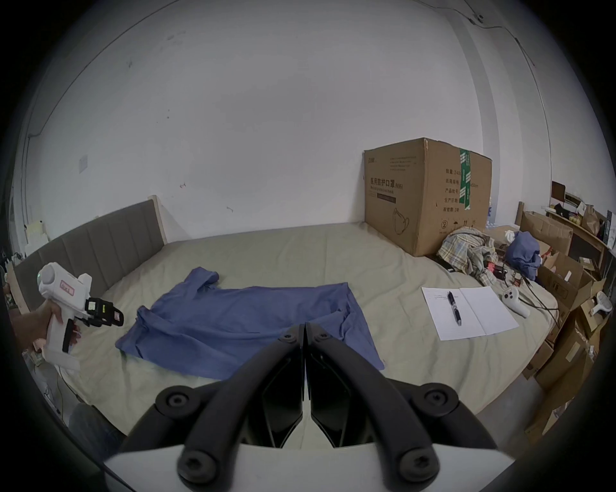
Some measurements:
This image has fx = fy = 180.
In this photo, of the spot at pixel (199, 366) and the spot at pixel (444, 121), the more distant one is the spot at pixel (444, 121).
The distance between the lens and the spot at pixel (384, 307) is 43.7 centimetres.
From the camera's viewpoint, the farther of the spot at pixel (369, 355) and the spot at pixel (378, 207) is the spot at pixel (378, 207).
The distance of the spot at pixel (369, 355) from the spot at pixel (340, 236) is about 71.6 centimetres.
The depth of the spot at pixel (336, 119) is 96.6 centimetres.
